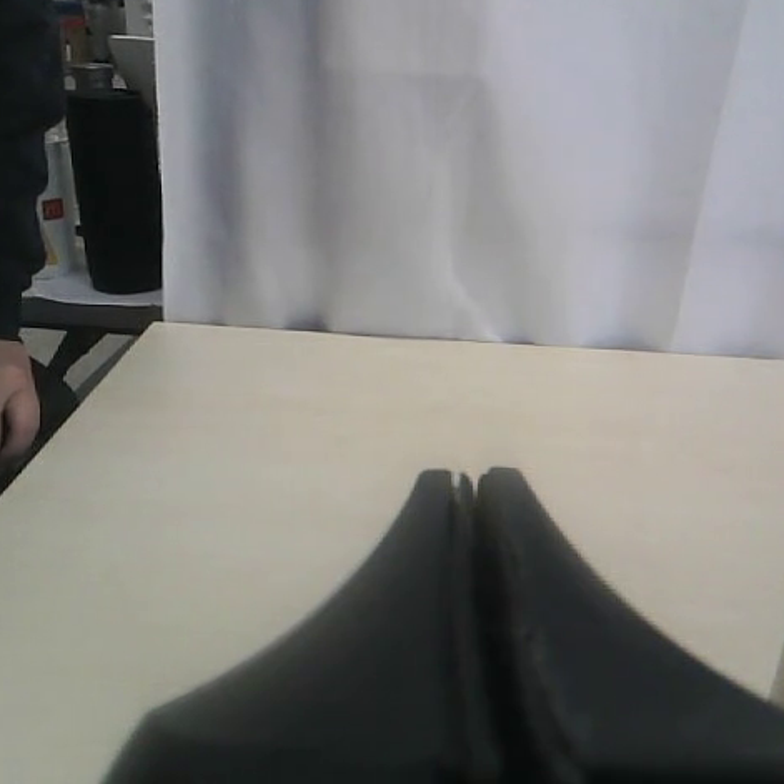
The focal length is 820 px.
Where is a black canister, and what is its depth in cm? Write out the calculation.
Position in the image: (110, 122)
Opposite edges: (108, 90), (123, 293)
Apparent size = sqrt((123 - 108)^2 + (293 - 90)^2) = 204 px
Real size: about 20.1 cm
Depth = focal length * real size / apparent size = 820 * 20.1 / 204 = 80.8 cm
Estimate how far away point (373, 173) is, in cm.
62.7
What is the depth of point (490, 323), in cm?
68.4
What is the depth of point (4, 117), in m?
0.475
